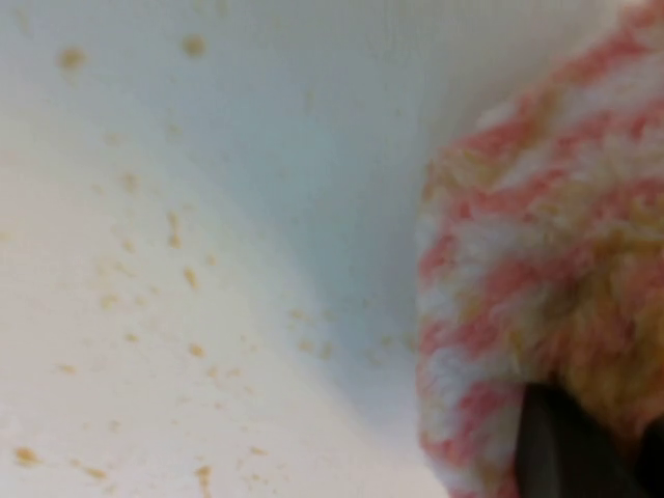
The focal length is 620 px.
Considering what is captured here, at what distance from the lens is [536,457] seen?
0.341 feet

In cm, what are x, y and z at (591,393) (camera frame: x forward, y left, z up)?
(11.0, -4.7, -2.4)

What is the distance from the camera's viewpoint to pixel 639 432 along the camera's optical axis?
9.7 cm

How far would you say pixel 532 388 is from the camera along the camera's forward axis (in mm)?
113

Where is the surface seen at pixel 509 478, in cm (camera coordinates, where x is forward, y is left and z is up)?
(12.7, -3.7, -4.5)

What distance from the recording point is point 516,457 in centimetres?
11.9

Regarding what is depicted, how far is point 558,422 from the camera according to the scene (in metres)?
0.097

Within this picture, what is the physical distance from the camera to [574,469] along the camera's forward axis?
8.4 centimetres

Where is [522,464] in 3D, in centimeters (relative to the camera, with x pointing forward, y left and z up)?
(11.5, -3.6, -3.8)

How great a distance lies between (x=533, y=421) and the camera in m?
0.107

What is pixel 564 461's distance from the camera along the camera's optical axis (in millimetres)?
87

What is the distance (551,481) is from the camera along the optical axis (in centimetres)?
9.3
